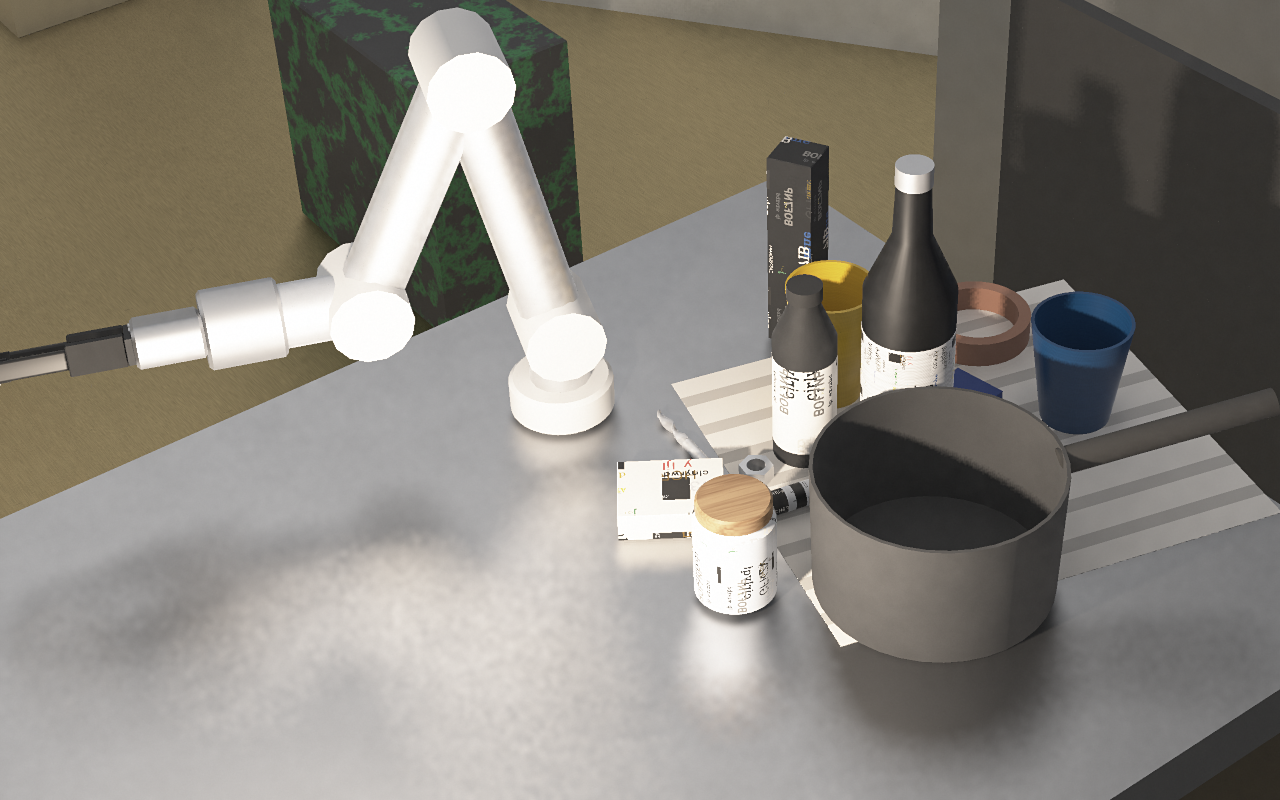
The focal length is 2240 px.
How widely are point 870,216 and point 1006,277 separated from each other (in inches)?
52.17

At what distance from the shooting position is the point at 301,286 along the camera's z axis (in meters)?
1.844

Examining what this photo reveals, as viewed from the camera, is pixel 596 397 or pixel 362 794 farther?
pixel 596 397

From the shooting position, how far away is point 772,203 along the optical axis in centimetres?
195.8

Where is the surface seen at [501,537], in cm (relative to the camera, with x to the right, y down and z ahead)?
(-11.4, 11.4, 185.4)

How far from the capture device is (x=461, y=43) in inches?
67.93

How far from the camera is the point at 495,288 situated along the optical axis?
3.648 m

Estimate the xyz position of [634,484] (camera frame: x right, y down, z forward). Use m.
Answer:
(-0.005, 0.070, 1.859)

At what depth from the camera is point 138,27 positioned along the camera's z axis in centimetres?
454.1

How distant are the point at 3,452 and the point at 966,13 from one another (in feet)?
5.311

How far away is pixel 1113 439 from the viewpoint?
68.00 inches

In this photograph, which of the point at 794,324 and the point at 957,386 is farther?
the point at 957,386

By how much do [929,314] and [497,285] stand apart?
194.8 cm

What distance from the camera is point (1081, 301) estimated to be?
1.922 m

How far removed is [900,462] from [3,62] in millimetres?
3086

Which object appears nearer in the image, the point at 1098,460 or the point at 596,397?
the point at 1098,460

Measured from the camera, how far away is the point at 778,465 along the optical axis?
1909 millimetres

